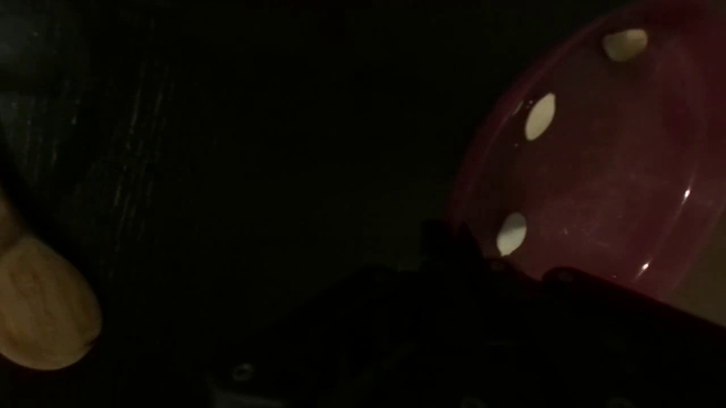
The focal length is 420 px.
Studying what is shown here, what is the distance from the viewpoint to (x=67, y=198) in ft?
0.632

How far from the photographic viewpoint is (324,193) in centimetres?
26.4

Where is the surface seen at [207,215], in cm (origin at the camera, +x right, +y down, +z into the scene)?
(-8.7, 0.5, 23.1)

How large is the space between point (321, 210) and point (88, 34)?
149mm

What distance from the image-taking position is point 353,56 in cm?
23.1

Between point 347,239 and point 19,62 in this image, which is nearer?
point 19,62

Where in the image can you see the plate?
[612, 165]

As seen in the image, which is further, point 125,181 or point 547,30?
point 547,30

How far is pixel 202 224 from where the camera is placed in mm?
232

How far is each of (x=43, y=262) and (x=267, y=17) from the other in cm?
15.6

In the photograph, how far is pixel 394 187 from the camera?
0.291 metres

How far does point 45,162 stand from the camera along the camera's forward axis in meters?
0.182

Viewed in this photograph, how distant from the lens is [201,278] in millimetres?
248

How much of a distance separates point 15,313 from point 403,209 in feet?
0.746

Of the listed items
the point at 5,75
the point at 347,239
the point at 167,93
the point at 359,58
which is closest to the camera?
the point at 5,75

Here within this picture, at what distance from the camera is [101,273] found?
216mm

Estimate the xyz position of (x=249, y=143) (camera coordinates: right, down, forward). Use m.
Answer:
(-0.062, -0.034, 0.224)

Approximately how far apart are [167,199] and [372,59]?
136mm
